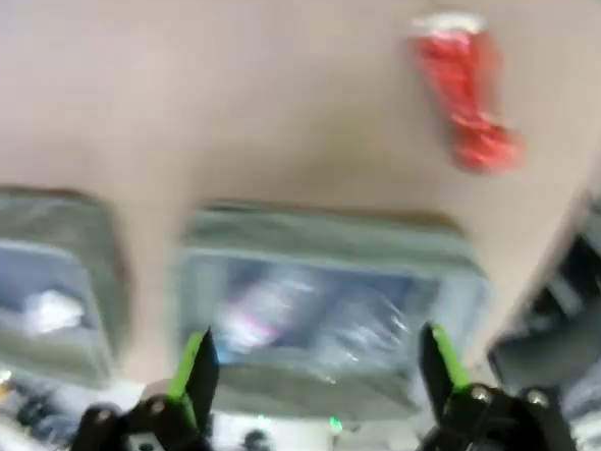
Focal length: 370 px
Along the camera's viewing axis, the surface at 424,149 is 12 inches out.
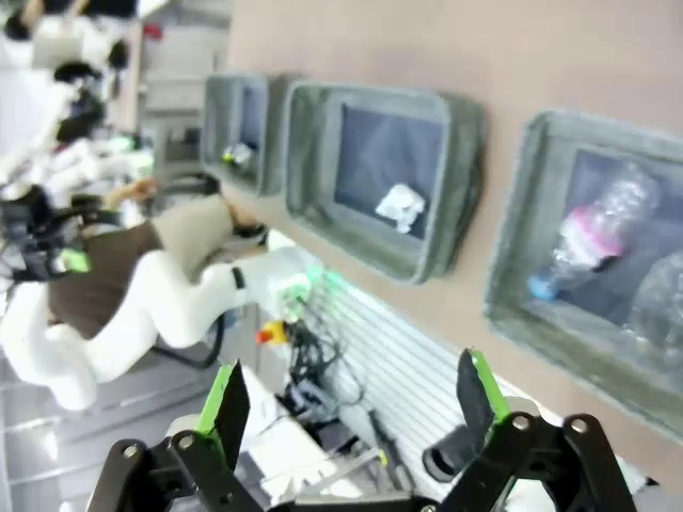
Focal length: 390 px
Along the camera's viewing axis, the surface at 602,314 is 13 inches out.
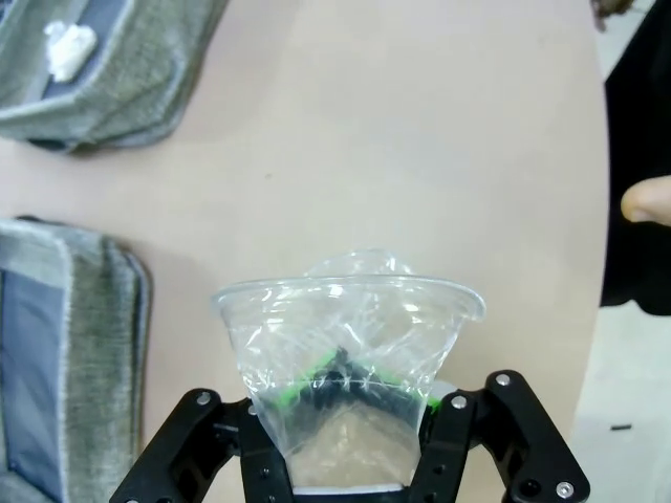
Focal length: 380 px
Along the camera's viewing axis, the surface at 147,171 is 10 inches out.
